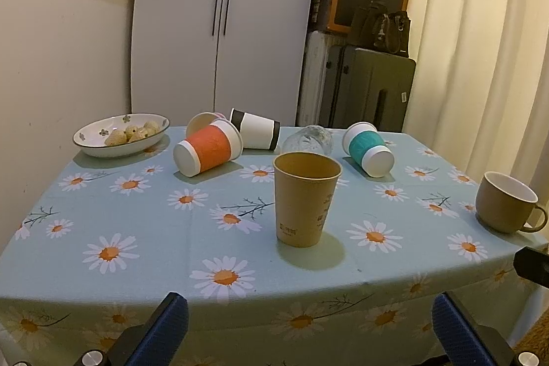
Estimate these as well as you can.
[request] If a tool sweeps the orange-banded cup at (216, 144) rightward in the camera image, does the orange-banded cup at (216, 144) get closer to the brown mug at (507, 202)?
A. no B. yes
[reply] B
[request] Would a line sliding down from the top of the photo reach the brown mug before the orange-banded cup at (216, 144)?
A. no B. yes
[reply] A
[request] If something is placed just left of the orange-banded cup at (216, 144) in the picture, is it on the side of the orange-banded cup at (216, 144) that faces the brown mug?
A. no B. yes
[reply] A
